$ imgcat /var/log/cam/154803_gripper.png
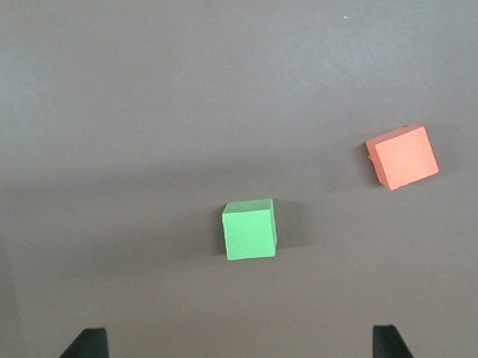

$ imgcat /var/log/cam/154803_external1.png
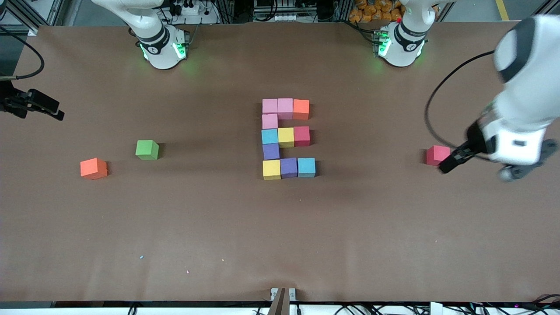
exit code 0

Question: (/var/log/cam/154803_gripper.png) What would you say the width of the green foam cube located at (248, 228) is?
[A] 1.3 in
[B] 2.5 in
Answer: B

